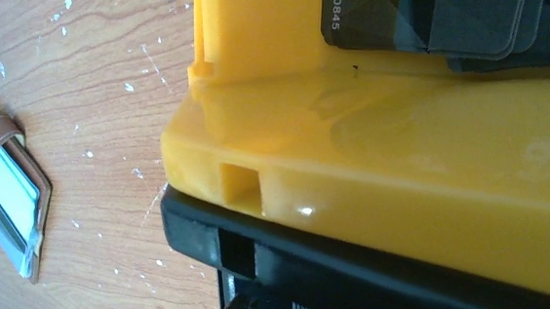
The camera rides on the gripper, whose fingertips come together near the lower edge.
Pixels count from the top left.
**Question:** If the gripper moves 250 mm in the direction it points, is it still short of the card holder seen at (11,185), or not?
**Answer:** no

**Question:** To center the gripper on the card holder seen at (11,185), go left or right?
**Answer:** left

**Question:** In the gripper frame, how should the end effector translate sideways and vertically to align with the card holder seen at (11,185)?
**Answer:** left: 219 mm, down: 72 mm

